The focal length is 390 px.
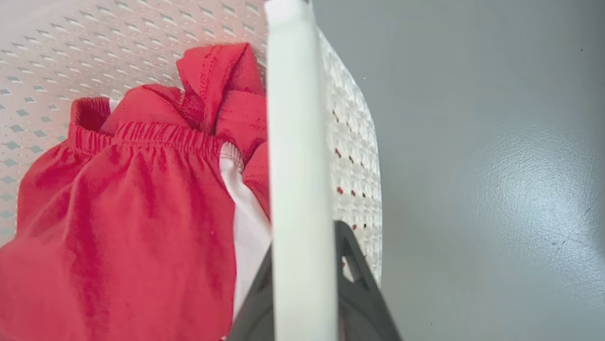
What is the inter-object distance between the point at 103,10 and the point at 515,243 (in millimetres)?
351

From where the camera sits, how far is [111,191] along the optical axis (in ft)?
0.589

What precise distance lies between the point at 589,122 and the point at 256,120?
0.292 meters

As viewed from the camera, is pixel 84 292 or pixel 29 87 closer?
pixel 84 292

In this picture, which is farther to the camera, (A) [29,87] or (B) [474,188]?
(B) [474,188]

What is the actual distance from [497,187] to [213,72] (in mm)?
276

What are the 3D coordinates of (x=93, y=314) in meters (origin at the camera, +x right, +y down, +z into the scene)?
(-0.091, 0.063, 0.162)

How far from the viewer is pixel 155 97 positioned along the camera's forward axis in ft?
0.652

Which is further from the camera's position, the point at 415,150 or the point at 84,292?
the point at 415,150

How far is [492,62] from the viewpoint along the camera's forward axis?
0.351 m

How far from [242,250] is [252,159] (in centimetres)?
4.3

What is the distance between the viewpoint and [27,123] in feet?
0.804

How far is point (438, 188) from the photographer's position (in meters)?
0.364

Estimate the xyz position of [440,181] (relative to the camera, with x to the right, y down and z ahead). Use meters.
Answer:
(0.132, 0.010, 0.363)

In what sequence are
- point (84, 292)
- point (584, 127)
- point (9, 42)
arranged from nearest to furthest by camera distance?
1. point (84, 292)
2. point (9, 42)
3. point (584, 127)

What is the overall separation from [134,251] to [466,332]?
0.313 m

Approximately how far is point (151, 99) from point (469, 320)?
0.327m

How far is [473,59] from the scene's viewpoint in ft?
1.171

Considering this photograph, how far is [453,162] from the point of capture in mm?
360

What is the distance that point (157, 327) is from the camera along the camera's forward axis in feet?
0.528

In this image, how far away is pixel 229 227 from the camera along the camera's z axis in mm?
172

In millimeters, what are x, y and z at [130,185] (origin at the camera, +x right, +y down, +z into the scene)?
(-77, 7, 174)

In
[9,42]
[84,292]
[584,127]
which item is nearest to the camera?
[84,292]
